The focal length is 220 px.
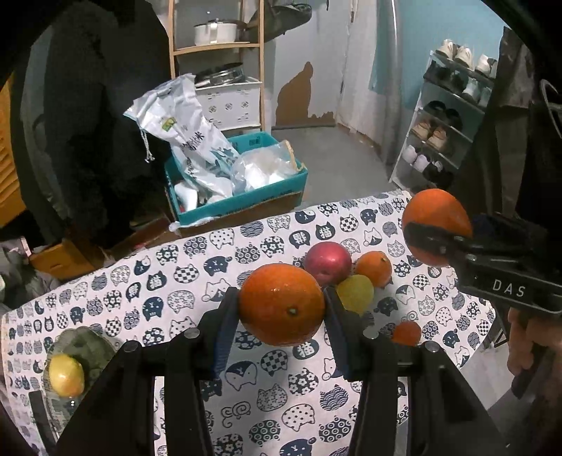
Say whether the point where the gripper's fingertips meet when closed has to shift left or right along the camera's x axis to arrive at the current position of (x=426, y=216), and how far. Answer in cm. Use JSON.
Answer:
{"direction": "right", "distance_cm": 11.2}

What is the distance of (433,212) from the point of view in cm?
13.1

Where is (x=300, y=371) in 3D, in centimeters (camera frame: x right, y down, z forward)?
(2.9, 18.5, 25.5)

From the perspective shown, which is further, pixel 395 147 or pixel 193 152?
pixel 395 147

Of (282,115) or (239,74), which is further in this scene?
(282,115)

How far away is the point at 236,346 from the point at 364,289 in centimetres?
19.5

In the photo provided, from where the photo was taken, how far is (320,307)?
0.10 m

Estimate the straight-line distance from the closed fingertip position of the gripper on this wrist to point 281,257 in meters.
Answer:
0.24

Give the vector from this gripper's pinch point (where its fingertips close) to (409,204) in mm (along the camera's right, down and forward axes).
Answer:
(106, -61, 22)

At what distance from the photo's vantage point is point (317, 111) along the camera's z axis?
5.182 feet

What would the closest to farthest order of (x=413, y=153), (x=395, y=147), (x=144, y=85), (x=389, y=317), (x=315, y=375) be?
(x=315, y=375) → (x=389, y=317) → (x=144, y=85) → (x=413, y=153) → (x=395, y=147)

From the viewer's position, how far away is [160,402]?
188 millimetres

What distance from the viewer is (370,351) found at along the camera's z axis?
66mm

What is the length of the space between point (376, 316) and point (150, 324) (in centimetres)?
35.4

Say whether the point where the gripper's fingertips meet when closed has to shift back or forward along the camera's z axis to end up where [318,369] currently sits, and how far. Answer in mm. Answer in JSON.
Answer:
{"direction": "forward", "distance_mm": 126}

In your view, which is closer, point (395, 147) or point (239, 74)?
point (239, 74)

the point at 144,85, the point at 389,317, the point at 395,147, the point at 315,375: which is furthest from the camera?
the point at 395,147

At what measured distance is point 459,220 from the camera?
120mm

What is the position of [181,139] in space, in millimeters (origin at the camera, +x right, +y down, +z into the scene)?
(-223, -222, 417)

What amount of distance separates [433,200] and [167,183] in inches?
22.64

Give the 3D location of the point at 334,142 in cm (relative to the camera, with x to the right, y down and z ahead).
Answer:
(42.0, -72.3, 150.2)

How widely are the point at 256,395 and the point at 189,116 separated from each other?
616 millimetres

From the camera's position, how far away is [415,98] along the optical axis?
0.97 meters

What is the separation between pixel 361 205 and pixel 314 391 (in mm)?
362

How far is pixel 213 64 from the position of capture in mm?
665

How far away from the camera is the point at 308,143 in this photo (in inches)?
56.86

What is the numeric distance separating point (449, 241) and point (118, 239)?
36.58 inches
